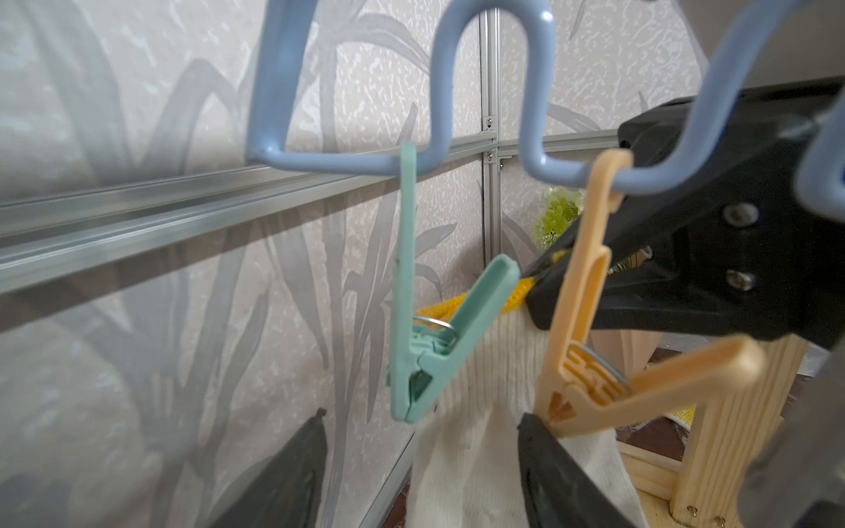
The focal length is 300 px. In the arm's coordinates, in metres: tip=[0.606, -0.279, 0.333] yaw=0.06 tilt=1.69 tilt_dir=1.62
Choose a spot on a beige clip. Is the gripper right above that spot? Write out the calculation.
Beige clip: at (582, 402)
Where the gripper would land: (421, 430)
Gap right in the image ≈ 0.047 m
Gap up in the image ≈ -0.008 m, ignoring height (the point only appears above the landing spot because of the viewpoint)
Image right, in the arm's axes = (cos(yaw), sin(yaw)) = (cos(0.06), sin(0.06)) = (0.998, 0.060)
Image up, in the arm's axes = (-sin(yaw), cos(yaw)) = (-0.060, 0.998)
Move = gap right * image right + gap up * image up = 0.047 * (0.998, 0.060) + (-0.008) * (-0.060, 0.998) = (0.047, -0.005) m
New position = tip + move = (0.606, -0.279) + (0.047, -0.005) = (0.653, -0.284) m
Distance to move = sqrt(0.047^2 + (-0.005)^2) = 0.047 m
Lined up (within 0.02 m)? 0.047 >= 0.02, so no
